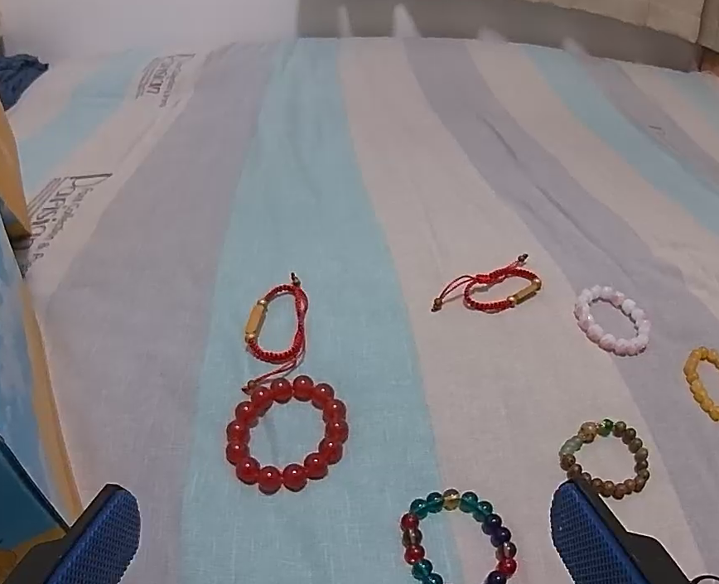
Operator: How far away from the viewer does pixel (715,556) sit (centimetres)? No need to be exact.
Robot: 22
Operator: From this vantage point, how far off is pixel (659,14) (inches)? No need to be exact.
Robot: 43
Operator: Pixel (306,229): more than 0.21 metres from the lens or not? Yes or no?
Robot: Yes.
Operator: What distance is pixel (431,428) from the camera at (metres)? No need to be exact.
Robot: 0.29
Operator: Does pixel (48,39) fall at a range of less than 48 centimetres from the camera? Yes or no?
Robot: No.
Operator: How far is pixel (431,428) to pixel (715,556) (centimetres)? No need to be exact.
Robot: 20
